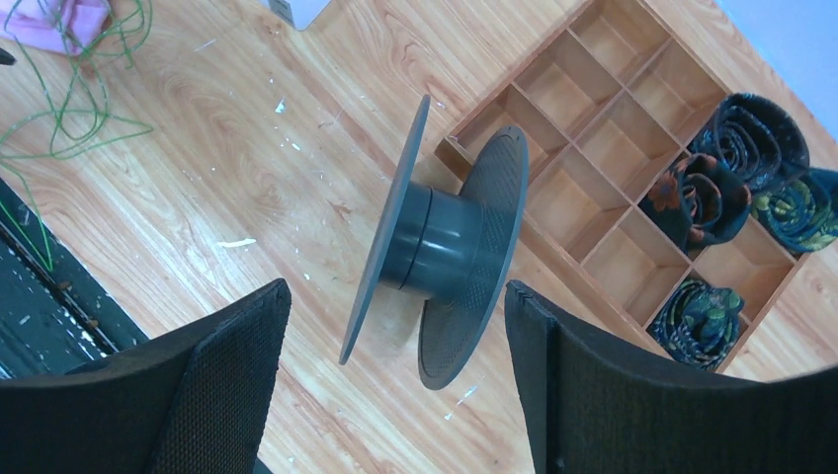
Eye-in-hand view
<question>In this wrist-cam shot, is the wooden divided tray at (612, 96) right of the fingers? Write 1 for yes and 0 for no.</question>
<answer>1</answer>
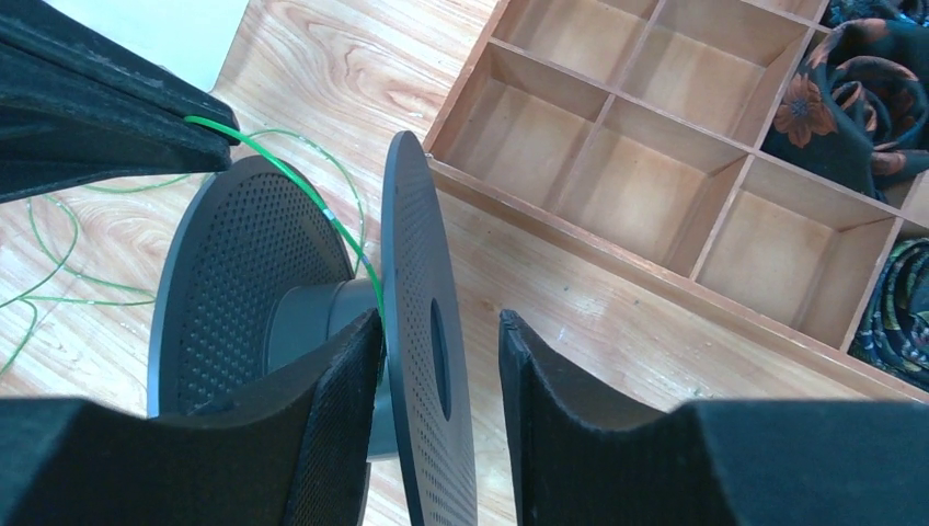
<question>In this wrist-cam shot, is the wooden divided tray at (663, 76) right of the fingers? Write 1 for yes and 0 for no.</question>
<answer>1</answer>
